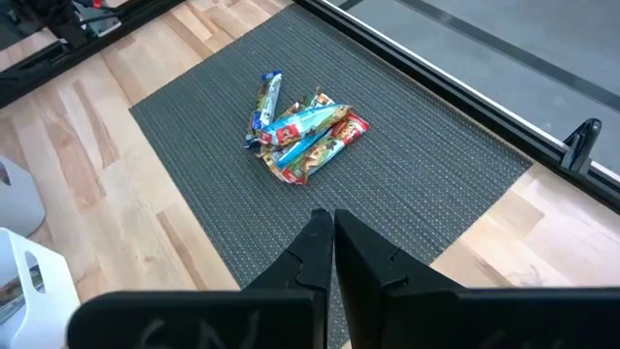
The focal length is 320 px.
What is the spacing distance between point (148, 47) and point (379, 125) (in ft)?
1.552

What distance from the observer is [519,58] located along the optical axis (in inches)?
58.64

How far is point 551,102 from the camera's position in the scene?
1.349 meters

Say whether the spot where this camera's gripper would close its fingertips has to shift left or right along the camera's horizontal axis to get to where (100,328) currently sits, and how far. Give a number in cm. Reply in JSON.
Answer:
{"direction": "left", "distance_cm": 3.4}

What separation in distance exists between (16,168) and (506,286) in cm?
66.0

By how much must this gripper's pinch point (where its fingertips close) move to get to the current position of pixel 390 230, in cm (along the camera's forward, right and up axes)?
(25.1, 8.4, -4.7)

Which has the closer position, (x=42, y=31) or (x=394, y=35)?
(x=42, y=31)

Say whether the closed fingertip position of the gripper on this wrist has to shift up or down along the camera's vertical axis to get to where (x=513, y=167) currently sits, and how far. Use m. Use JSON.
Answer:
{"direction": "up", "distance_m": 0.025}

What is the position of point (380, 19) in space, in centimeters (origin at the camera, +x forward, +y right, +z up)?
(176.8, 40.7, 86.2)

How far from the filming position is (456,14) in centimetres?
170.4

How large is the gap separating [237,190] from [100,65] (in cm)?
42.1

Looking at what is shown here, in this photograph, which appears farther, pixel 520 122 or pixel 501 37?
pixel 501 37

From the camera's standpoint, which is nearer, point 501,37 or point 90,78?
point 90,78

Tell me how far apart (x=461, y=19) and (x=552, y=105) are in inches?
26.22

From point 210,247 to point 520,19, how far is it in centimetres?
194.2

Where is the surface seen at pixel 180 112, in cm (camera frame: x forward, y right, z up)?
(50.3, -20.3, 9.6)

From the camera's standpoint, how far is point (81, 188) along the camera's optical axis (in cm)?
46.2

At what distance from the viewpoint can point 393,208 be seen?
1.220 feet

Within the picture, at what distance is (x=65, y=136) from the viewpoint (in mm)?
521

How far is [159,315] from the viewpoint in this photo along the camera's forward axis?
3.4 cm

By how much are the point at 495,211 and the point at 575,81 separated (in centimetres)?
149.1

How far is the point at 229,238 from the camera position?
38.7 centimetres

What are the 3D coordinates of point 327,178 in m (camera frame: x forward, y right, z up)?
(0.404, 0.025, -0.007)

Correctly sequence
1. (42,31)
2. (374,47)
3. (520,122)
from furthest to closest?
(42,31) → (374,47) → (520,122)

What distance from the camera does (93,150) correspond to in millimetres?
495

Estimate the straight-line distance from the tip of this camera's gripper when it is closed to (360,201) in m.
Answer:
0.280

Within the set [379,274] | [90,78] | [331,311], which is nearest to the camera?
[379,274]
